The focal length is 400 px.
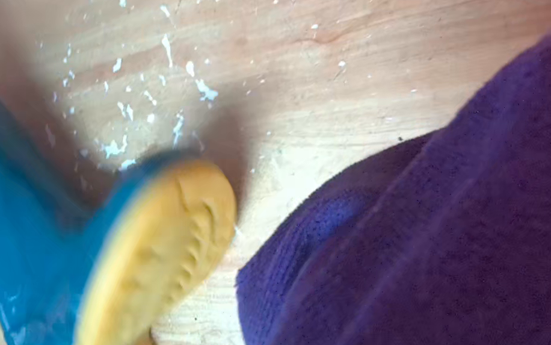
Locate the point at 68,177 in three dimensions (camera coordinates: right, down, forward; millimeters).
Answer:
(-172, 1, 385)

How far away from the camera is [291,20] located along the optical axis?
9.54 inches

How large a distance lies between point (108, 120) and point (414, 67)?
0.815 ft

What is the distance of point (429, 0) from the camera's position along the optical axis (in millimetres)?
195

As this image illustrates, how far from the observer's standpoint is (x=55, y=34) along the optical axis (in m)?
0.369

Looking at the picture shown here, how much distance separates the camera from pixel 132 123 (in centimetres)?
33.2

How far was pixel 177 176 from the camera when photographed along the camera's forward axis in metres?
0.236

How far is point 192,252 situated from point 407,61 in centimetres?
16.6

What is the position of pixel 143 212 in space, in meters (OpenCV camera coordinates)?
(-0.066, 0.018, 0.230)

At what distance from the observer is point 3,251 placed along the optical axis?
1.021ft

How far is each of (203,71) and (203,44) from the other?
1.7 centimetres

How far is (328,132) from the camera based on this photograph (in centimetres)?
23.9

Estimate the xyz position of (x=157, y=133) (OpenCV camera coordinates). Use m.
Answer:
(-0.084, -0.029, 0.318)

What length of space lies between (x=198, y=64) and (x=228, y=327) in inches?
6.80

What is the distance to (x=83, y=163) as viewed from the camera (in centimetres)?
37.2

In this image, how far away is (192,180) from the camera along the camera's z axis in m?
0.240

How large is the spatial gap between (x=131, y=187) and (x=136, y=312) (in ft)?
0.248

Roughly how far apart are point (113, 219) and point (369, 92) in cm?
15.3
